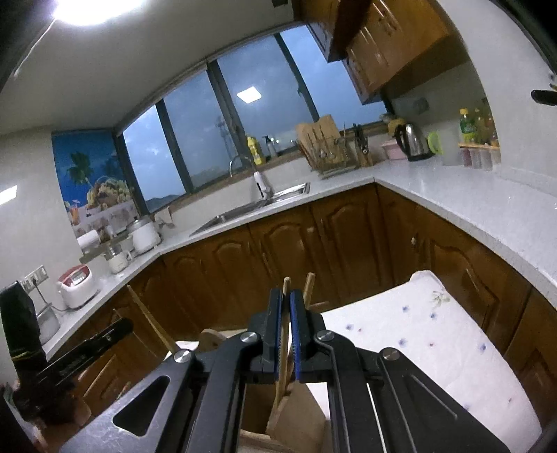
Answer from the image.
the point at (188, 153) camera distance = 1.6 m
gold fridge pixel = Can't see any gold fridge
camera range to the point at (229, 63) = 1.3 m
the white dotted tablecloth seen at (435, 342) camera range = 0.2 m
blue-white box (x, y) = No blue-white box visible
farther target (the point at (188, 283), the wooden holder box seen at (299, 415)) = The point at (188, 283)
